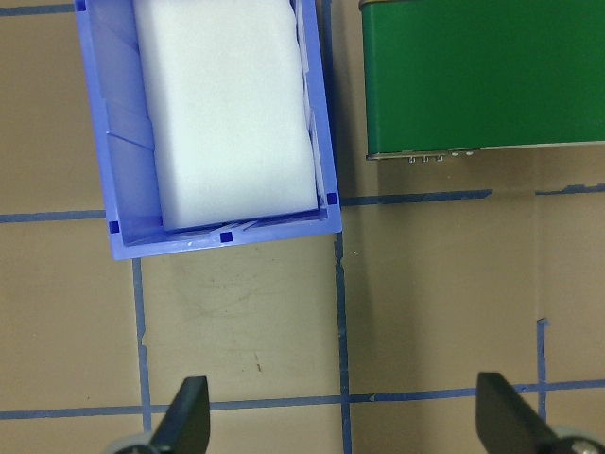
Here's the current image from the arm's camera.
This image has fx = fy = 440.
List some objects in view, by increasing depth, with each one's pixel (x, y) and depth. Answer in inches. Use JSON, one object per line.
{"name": "blue plastic bin", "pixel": [123, 130], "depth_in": 16.0}
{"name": "green metal box", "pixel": [440, 76], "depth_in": 17.1}
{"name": "white foam sheet", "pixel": [223, 79], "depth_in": 18.6}

